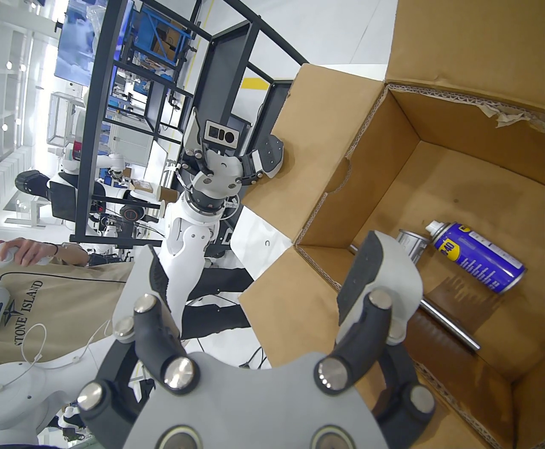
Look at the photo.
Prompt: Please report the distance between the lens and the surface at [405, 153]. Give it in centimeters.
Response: 31.9 centimeters.

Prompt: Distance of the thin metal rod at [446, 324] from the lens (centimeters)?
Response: 26.8 centimeters.

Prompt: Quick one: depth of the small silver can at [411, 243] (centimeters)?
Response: 29.1 centimeters.

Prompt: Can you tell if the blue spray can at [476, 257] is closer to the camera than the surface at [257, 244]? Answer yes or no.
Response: Yes.

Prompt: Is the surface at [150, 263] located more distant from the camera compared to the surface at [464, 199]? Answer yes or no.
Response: No.

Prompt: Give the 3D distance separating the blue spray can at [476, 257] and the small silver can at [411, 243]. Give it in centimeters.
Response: 7.4 centimeters.

